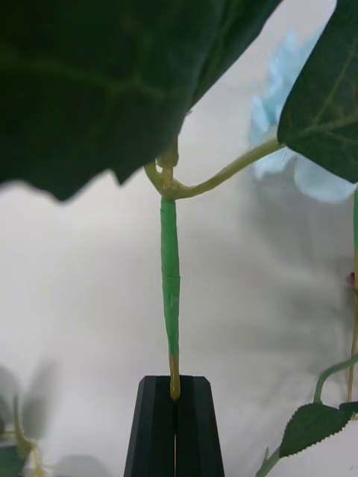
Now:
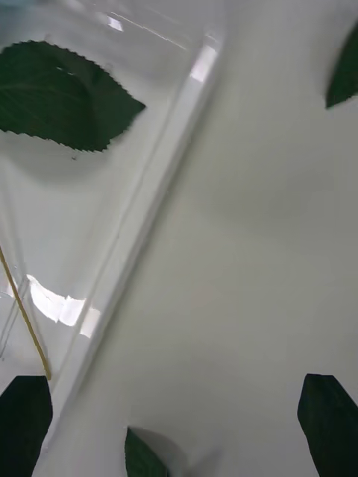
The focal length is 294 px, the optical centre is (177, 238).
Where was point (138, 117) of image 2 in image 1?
out of view
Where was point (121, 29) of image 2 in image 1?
out of view
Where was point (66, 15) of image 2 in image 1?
out of view
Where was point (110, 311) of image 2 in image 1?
out of view
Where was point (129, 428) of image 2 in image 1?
out of view
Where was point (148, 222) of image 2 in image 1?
out of view
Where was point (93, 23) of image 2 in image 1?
out of view
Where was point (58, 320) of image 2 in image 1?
out of view
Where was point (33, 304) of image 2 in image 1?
out of view
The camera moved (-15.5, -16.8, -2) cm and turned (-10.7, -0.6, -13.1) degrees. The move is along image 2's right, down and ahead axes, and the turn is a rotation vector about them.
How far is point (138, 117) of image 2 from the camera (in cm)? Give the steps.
Same point in image 1: out of view, so can't triangulate
Estimated depth ≈ 22.0 cm
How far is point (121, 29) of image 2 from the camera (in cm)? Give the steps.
Same point in image 1: out of view, so can't triangulate
Estimated depth ≈ 20.4 cm
